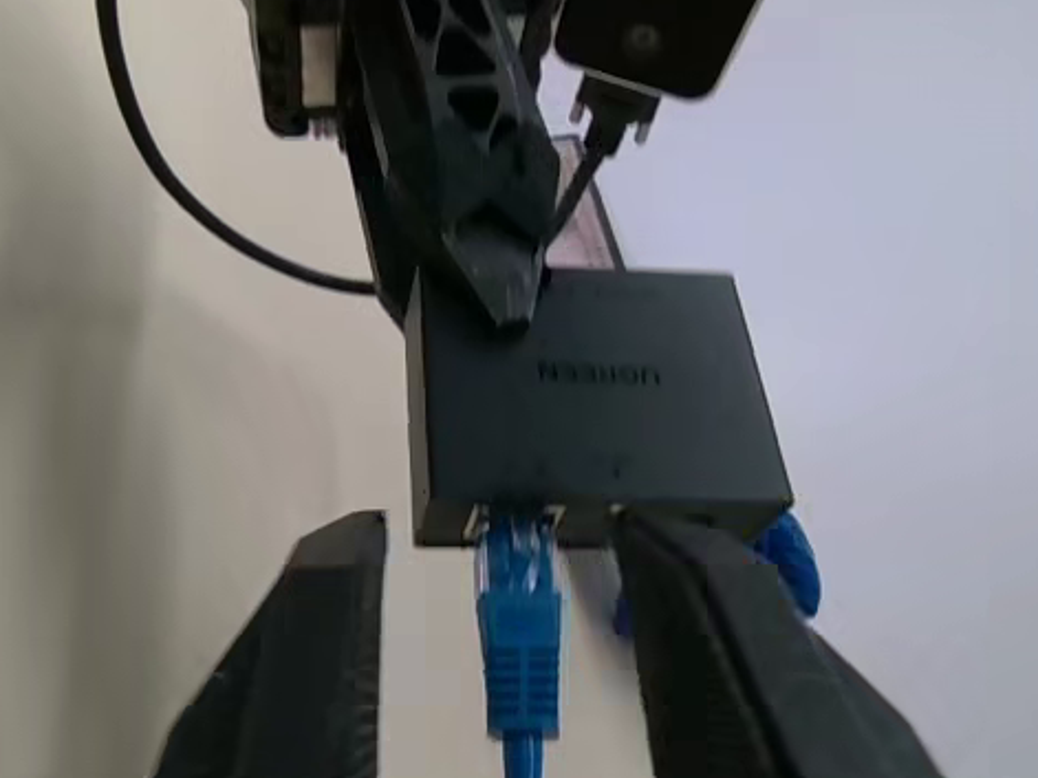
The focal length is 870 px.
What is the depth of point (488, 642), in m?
0.126
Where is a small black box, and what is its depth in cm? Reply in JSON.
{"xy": [629, 402], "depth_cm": 13.7}
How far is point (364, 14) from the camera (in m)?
0.162
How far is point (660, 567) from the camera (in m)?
0.082
